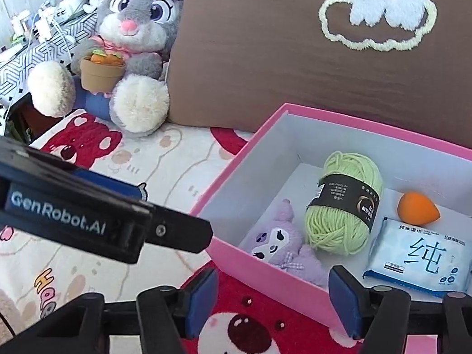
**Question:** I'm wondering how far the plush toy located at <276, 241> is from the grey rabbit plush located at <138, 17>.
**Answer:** 20.5 inches

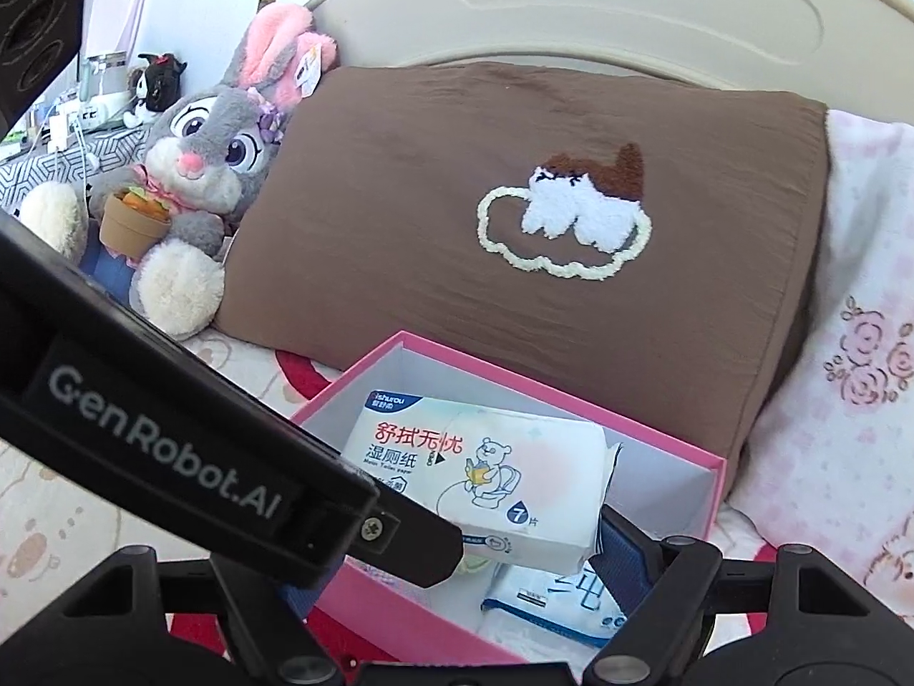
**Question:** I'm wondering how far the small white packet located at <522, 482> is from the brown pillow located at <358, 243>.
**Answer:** 17.1 inches

